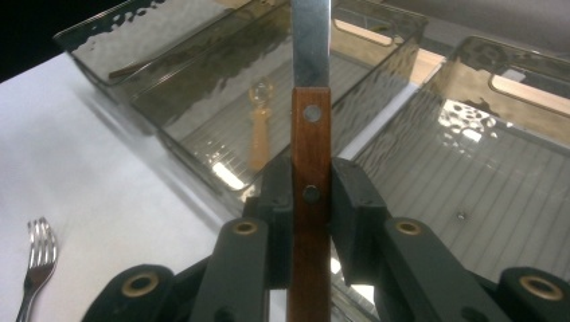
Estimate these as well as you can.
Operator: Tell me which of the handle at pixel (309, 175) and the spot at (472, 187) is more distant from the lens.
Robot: The more distant is the spot at (472, 187).
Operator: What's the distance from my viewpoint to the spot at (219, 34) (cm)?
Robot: 33.5 centimetres or so.
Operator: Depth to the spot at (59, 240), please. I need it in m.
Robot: 0.271 metres.
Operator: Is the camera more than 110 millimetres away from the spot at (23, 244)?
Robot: yes
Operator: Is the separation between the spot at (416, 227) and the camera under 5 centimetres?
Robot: no
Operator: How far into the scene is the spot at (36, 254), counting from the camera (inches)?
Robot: It's about 10.4 inches away.
